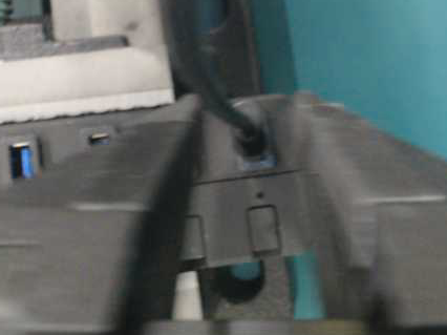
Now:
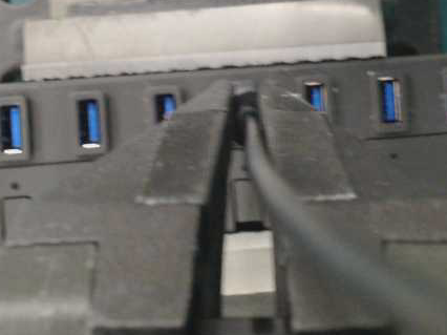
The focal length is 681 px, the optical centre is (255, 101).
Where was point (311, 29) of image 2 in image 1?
[96, 80]
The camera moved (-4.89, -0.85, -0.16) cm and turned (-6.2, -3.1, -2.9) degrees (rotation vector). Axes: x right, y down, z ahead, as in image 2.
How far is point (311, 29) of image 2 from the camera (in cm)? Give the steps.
Same point in image 1: (96, 80)
Lens distortion: small
With the camera's turn undone = (96, 80) rotated by (6.2, 3.1, 2.9) degrees = (136, -1)
Parallax in x = 136 - 311 = -175 px
Pixels from centre = 136 - 255 = -119 px
Depth = (focal length · move right - pixels from centre · move ahead) / parallax = (681 · (-4.89) - (-119) · (-0.16)) / (-175) = (-3330.09 - 19.04) / (-175) = -3349.13 / (-175) = 19.1 cm
